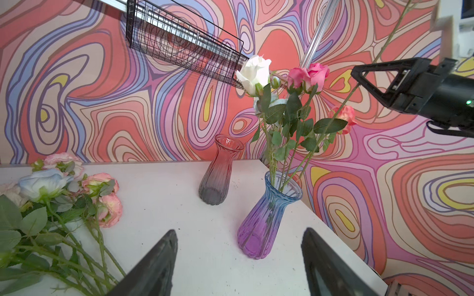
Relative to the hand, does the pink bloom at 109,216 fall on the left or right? Left
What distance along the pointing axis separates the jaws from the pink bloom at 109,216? 21.8 cm
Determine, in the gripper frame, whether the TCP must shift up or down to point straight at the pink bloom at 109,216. Down
